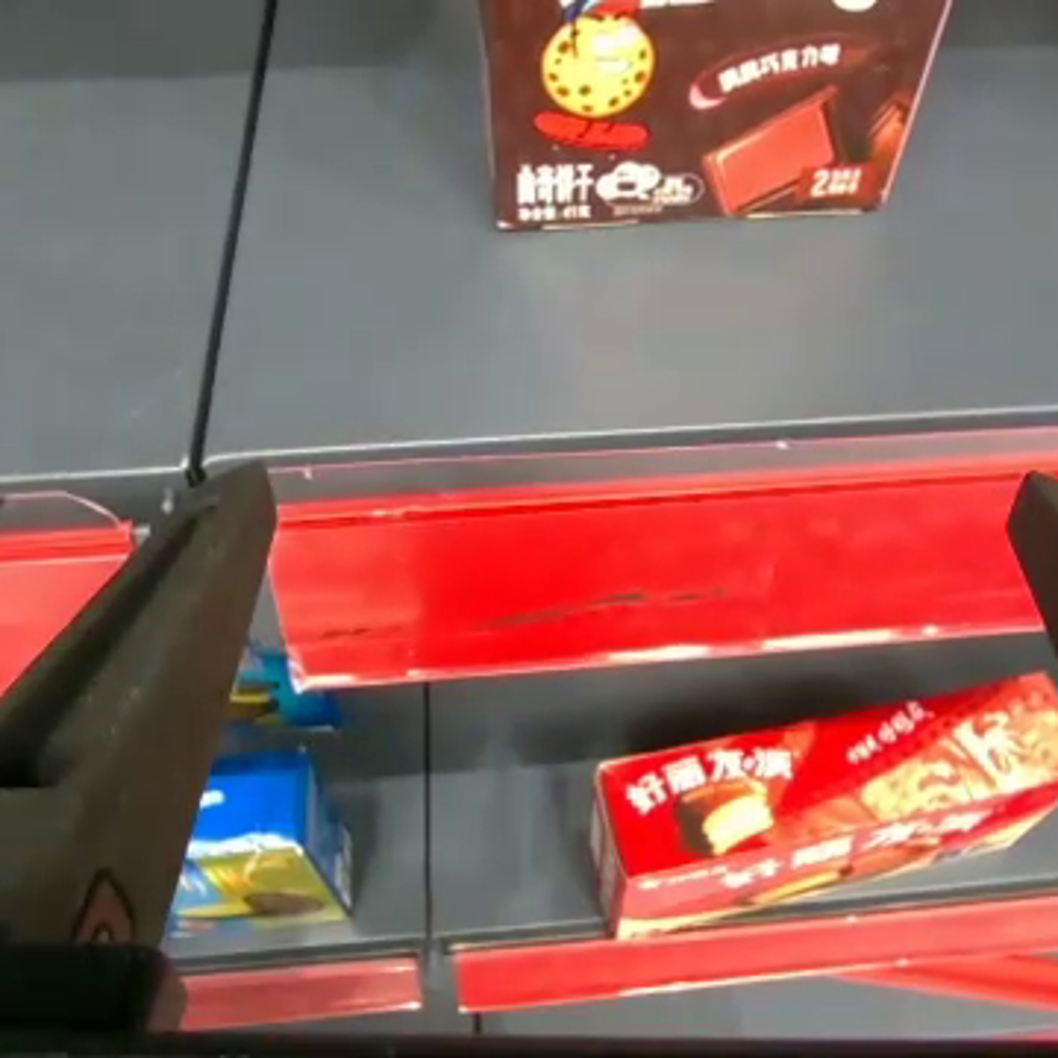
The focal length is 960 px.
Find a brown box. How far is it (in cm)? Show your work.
Position in the image: (686, 107)
Endpoints: (492, 114), (912, 114)
Size in pixels = 912 - 492 = 420 px
True size ≈ 8.8 cm
Distance from the camera = focal length × true size / size in pixels = 960 × 8.8 / 420 = 20.1 cm
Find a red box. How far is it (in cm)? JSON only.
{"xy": [745, 821], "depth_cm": 43.8}
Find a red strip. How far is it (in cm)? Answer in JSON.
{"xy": [580, 971], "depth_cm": 49.2}
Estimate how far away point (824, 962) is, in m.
0.491
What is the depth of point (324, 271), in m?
0.206
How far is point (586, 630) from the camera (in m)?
0.201
